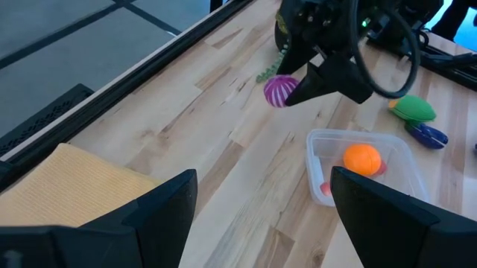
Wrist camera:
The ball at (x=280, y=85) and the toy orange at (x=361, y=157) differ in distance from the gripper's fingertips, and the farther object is the toy orange.
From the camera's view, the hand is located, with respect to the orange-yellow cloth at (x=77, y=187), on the right.
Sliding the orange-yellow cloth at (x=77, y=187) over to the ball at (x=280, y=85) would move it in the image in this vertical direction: up.
